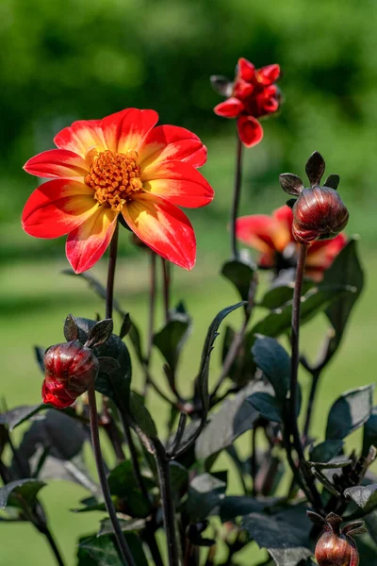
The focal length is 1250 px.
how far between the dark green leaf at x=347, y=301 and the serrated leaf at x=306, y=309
about 3.6cm
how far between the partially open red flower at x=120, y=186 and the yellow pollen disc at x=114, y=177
about 0.6cm
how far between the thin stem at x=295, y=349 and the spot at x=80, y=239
about 10.5cm
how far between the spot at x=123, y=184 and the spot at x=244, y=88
about 11.9cm
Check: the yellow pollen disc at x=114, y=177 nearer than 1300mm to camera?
yes
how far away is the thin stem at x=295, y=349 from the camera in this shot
about 54.5cm
